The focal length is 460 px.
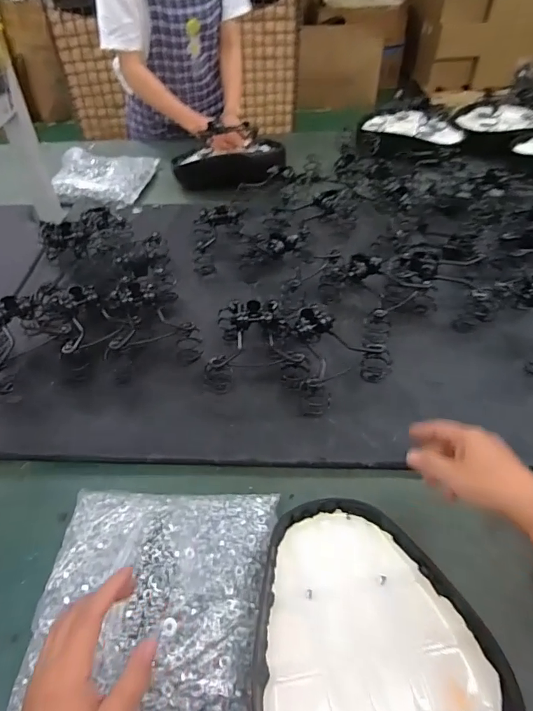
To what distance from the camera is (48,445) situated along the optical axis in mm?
642

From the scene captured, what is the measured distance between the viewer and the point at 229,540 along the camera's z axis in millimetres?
513

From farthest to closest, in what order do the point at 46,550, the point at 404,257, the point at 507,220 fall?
1. the point at 507,220
2. the point at 404,257
3. the point at 46,550

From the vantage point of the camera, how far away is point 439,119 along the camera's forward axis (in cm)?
121.7

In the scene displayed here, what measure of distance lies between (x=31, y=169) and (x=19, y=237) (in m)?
0.189

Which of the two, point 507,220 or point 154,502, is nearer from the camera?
point 154,502

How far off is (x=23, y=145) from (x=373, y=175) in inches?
28.81

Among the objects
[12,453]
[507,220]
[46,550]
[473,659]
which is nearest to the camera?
[473,659]

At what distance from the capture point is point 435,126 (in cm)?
119.6

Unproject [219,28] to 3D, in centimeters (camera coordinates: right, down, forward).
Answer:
(-12.8, -86.8, 120.5)

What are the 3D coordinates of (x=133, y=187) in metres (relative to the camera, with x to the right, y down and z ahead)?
(-0.329, -0.415, 1.107)

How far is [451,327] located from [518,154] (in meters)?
0.657

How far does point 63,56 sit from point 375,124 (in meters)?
1.409

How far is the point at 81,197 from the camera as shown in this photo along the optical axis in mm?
1049

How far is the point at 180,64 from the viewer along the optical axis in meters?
1.187

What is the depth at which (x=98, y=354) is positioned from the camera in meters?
0.693

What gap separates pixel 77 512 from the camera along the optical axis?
0.551 m

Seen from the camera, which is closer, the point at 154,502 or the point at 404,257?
the point at 154,502

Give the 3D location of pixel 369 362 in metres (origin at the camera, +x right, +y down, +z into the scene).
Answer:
(0.154, 0.010, 0.699)

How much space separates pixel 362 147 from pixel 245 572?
108.7cm

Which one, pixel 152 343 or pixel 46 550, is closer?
pixel 46 550

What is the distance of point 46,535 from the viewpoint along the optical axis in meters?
0.543

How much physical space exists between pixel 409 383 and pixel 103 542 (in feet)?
1.557
